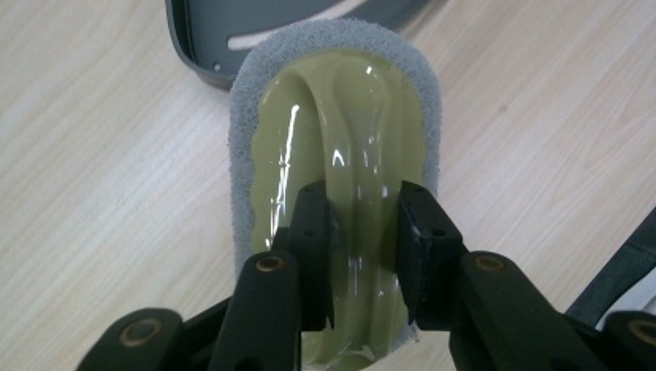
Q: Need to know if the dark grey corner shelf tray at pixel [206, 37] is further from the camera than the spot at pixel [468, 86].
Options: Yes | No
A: No
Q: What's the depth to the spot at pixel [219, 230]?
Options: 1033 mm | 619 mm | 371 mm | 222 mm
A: 222 mm
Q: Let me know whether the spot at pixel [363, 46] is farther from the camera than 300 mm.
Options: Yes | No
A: No
